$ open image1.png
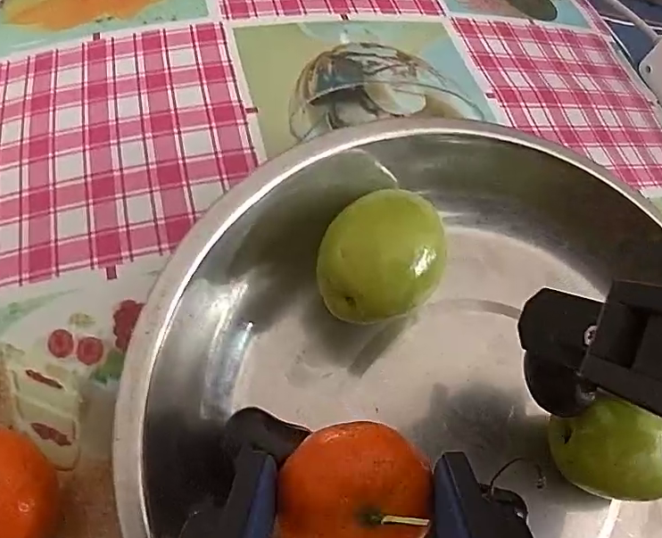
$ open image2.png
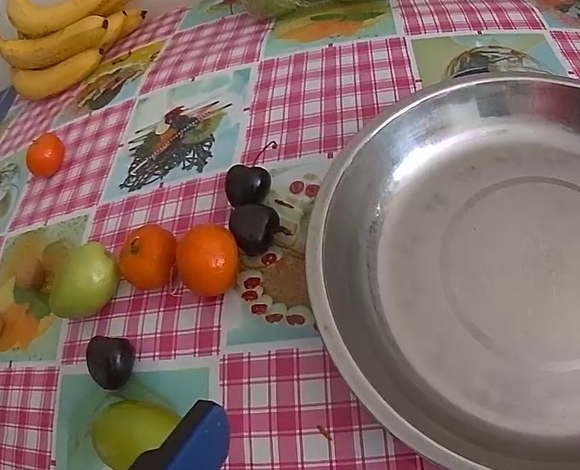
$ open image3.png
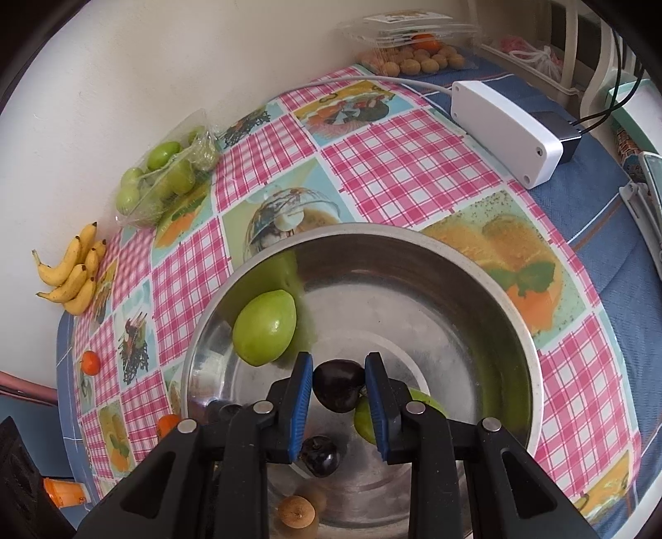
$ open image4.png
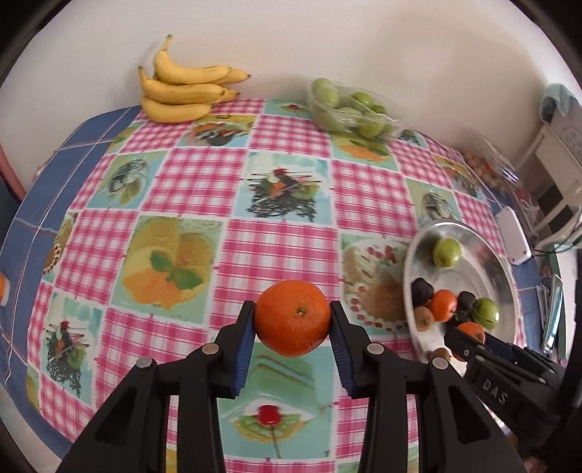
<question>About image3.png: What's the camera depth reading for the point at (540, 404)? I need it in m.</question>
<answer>0.088 metres.</answer>
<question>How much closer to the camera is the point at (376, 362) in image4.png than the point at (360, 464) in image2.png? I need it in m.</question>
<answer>0.100 metres.</answer>
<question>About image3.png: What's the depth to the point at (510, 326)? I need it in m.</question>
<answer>0.108 metres.</answer>
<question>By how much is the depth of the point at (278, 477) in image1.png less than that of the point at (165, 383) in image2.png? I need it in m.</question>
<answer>0.098 metres.</answer>
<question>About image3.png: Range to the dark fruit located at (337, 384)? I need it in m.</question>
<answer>0.118 metres.</answer>
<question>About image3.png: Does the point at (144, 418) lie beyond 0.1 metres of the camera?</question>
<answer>Yes.</answer>
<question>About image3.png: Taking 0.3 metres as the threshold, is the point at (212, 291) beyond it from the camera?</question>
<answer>No.</answer>
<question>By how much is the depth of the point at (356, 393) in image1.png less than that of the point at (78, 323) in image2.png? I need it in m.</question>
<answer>0.084 metres.</answer>
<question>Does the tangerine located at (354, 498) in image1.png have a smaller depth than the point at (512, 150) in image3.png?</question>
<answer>Yes.</answer>
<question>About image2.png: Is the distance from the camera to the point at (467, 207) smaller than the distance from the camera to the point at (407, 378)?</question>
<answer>No.</answer>
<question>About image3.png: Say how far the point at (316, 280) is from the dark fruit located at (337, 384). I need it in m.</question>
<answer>0.081 metres.</answer>
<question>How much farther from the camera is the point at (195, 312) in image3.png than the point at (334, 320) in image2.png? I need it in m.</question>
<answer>0.045 metres.</answer>
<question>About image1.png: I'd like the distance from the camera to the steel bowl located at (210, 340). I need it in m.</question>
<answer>0.159 metres.</answer>
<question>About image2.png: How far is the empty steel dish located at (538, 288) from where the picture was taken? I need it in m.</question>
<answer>0.183 metres.</answer>
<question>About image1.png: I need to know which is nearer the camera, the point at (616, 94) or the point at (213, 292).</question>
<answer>The point at (213, 292).</answer>
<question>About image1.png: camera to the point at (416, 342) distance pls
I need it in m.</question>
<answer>0.186 metres.</answer>
